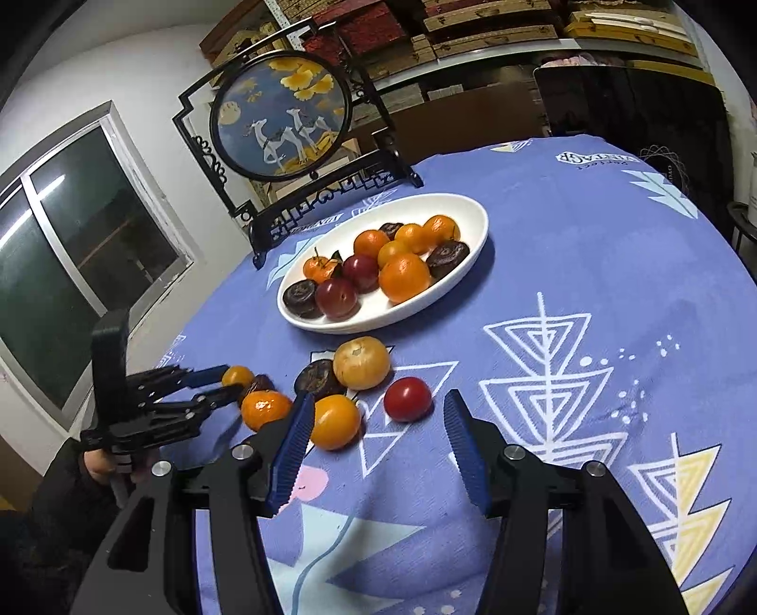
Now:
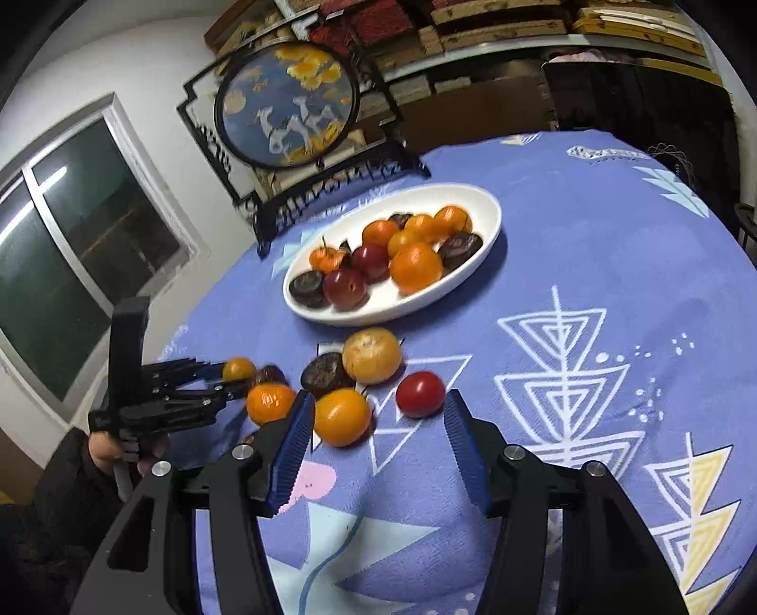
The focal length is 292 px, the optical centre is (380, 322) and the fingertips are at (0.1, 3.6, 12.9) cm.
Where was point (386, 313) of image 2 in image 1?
[376, 321]
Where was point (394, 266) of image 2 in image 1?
[383, 276]
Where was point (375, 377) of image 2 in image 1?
[364, 384]
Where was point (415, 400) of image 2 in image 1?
[402, 406]
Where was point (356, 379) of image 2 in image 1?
[346, 386]
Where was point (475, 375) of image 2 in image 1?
[462, 380]
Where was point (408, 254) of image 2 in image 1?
[396, 264]
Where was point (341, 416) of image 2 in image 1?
[332, 421]
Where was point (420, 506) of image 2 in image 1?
[408, 507]
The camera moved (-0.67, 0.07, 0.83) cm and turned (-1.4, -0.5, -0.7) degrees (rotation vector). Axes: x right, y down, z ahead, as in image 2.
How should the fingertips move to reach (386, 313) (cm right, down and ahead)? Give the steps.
In image 1: (376, 321)
Lens distortion: small
Without the rotation = (376, 321) rotated by (1.4, 0.5, 0.7) degrees = (379, 314)
Disparity in x = 379 - 386 = -7 px, too small to triangulate
Estimated depth: about 22.6 cm
Right of the camera = (x - centre x) * depth / focal length = (386 - 380) * 22.6 / 292 = 0.5 cm
Down from the camera = (y - centre y) * depth / focal length = (313 - 322) * 22.6 / 292 = -0.7 cm
Offset = (right, down, depth) - fingertips = (0.5, -0.7, 22.6) - (0.1, 3.6, 12.9) = (0.4, -4.3, 9.7) cm
If I closed now, would that point be between the fingertips? no
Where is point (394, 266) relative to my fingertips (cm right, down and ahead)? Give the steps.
In image 1: (383, 276)
Lens distortion: small
Without the rotation = (383, 276) rotated by (1.4, 0.5, 0.7) degrees = (386, 269)
Disparity in x = 386 - 394 = -8 px, too small to triangulate
Estimated depth: about 25.0 cm
Right of the camera = (x - centre x) * depth / focal length = (394 - 380) * 25.0 / 292 = 1.2 cm
Down from the camera = (y - centre y) * depth / focal length = (266 - 322) * 25.0 / 292 = -4.8 cm
Offset = (right, down, depth) - fingertips = (1.2, -4.8, 25.0) - (0.1, 3.6, 12.9) = (1.1, -8.4, 12.1) cm
If I closed now, would that point be between the fingertips? no
